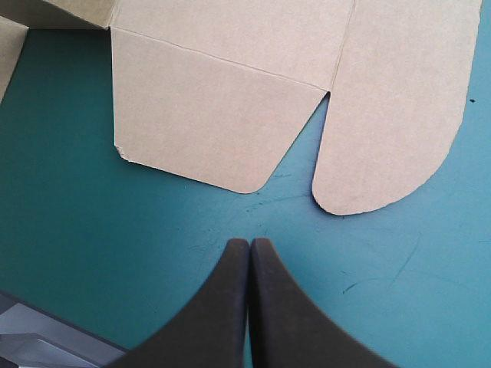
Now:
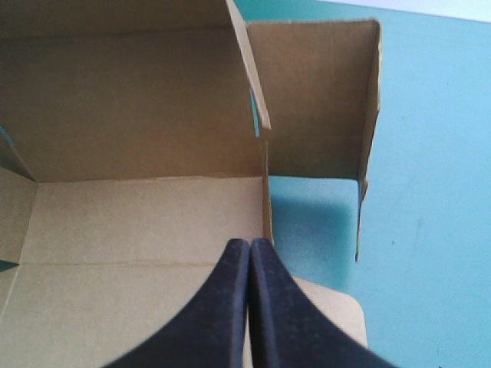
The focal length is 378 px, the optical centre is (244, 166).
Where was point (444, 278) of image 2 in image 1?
[486, 20]
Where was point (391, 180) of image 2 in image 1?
out of view
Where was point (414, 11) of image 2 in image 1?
out of view
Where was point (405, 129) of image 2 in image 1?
out of view
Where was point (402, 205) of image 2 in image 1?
out of view
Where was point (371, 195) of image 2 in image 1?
out of view
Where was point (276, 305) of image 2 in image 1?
on the gripper
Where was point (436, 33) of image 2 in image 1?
out of view
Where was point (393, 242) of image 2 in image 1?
out of view
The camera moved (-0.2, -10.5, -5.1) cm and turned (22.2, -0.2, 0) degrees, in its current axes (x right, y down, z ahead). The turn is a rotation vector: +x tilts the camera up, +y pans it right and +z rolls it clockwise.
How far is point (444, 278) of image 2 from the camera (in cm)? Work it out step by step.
Same point in image 1: (486, 20)
Lens distortion: small
With the camera's turn undone = (486, 20) rotated by (-22.2, 0.2, 0) degrees = (472, 173)
Shift in y = 173 - 278 = -105 px
Pixels from centre = 173 - 166 = 7 px
Depth = (focal length · move down - pixels from centre · move ahead) / shift = (378 · (-10.5) - 7 · (-5.1)) / (-105) = (-3969 - (-35.7)) / (-105) = -3933.3 / (-105) = 37.5 cm
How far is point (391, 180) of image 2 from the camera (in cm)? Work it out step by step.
Same point in image 1: out of view, so can't triangulate
Depth by eye ≈ 44.3 cm
